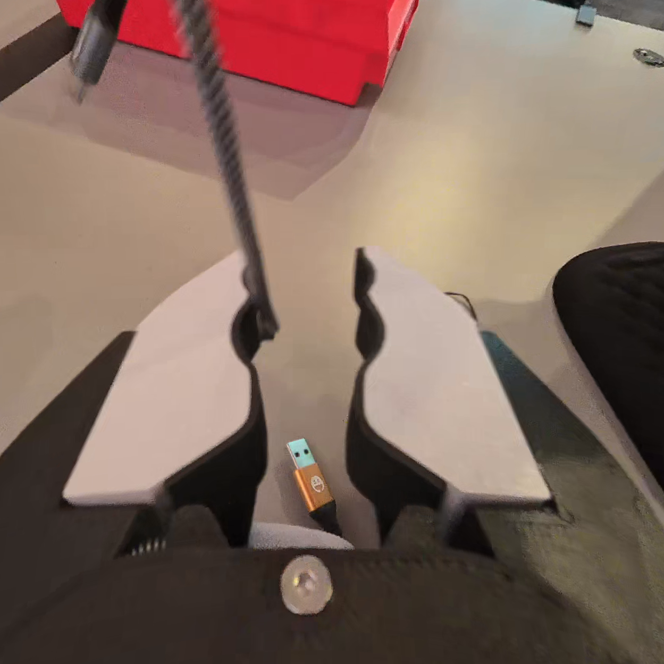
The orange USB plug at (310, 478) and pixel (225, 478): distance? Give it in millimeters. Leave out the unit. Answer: 128
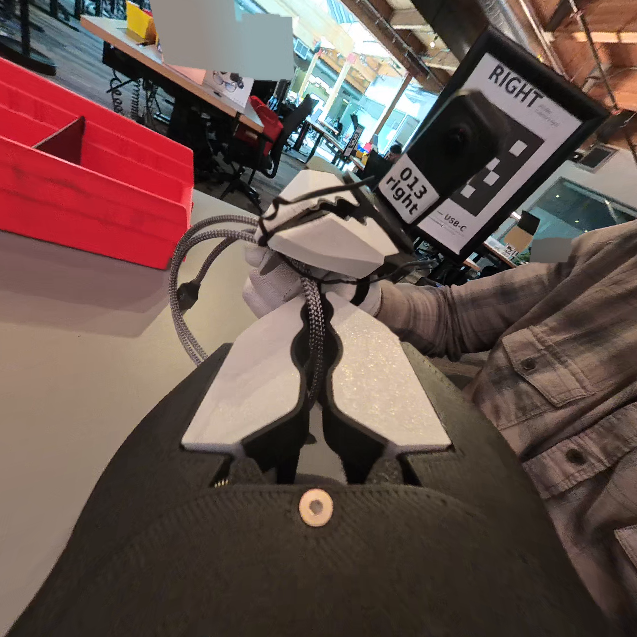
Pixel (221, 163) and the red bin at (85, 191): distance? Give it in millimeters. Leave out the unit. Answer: 3072
